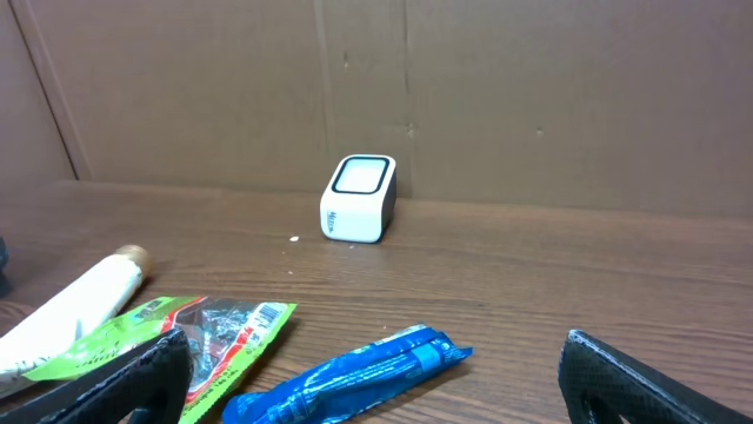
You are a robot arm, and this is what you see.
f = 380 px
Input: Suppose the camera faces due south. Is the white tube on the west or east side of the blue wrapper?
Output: east
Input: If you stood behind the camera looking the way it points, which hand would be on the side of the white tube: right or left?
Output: left
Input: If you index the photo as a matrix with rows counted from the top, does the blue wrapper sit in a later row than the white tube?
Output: yes
